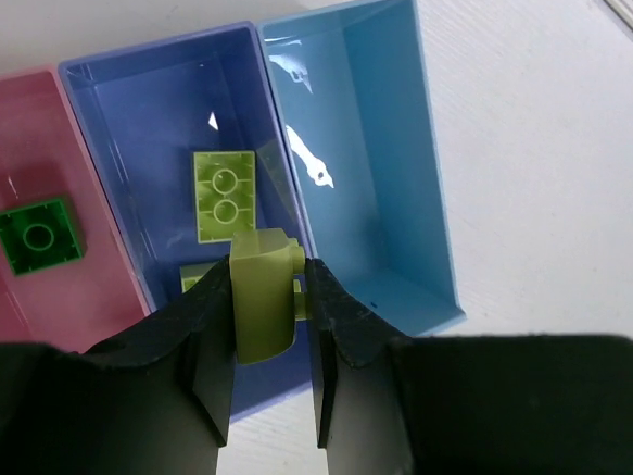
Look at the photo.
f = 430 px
**Question:** Is it false or true that the lime-green studded plastic brick at <224, 175> lies on the side of the small dark green square brick at <38, 236> opposite the left?
**Answer:** true

**Question:** Placing a thin print of this photo face down on a lightbox and looking down through the paper, which side would the small dark green square brick at <38, 236> appear on: right or left?
**Answer:** right

